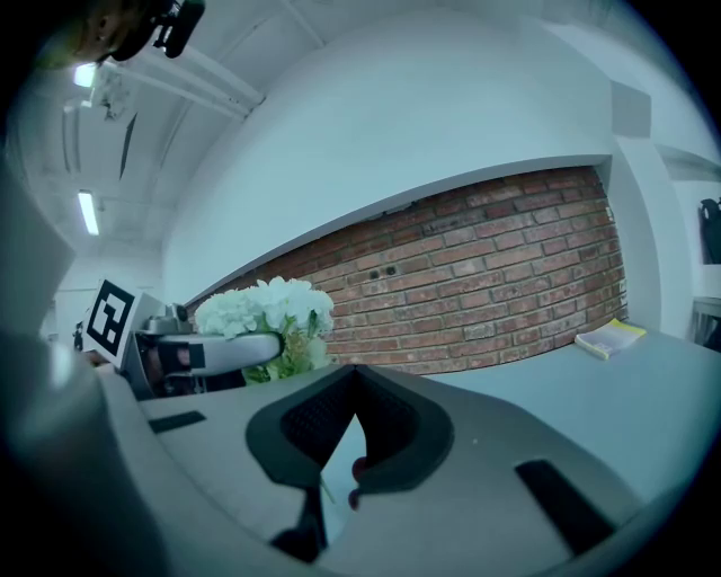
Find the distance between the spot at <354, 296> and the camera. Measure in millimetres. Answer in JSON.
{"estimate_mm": 739}

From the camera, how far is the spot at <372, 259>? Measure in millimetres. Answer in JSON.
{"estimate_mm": 700}

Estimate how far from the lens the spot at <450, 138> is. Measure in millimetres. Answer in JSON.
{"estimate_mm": 426}

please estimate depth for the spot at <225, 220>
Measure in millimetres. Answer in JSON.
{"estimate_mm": 969}

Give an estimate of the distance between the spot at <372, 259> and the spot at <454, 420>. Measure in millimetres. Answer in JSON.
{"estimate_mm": 669}

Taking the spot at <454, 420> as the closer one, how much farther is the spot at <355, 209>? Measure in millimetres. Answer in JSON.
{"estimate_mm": 525}

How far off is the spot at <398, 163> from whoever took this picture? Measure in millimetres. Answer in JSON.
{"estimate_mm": 504}

